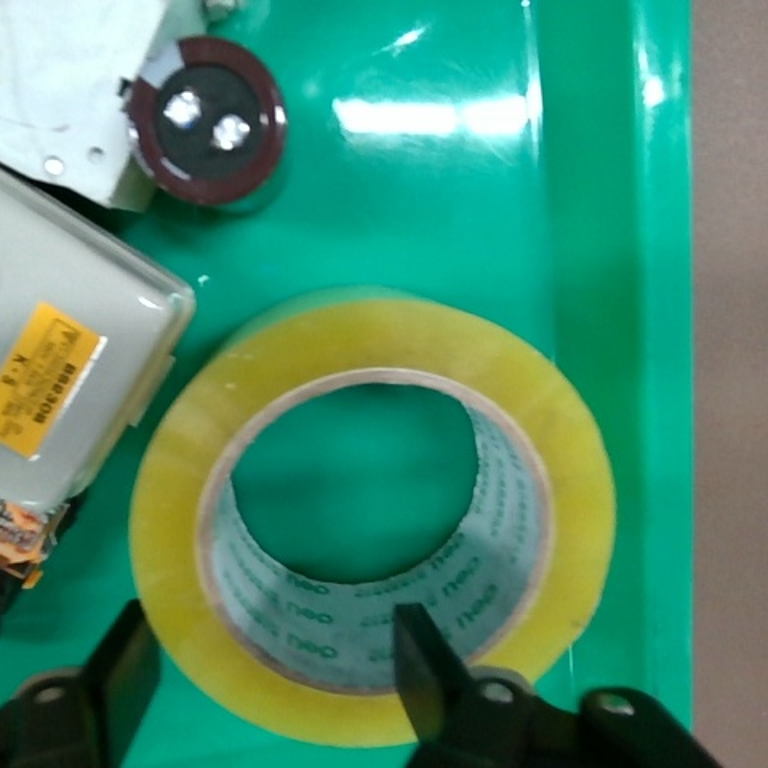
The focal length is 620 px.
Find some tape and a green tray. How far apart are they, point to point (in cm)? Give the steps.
Tape: pixel (279, 644), depth ≈ 15.8 cm
Green tray: pixel (532, 207), depth ≈ 17.3 cm
Offset across the image ≈ 13.6 cm
Depth offset = 17.3 − 15.8 = 1.5 cm
Distance = √(offset across the image² + depth offset²) = √(13.6² + 1.5²) = 13.7 cm
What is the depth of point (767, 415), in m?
0.193
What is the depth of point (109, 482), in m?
0.183
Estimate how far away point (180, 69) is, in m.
0.114
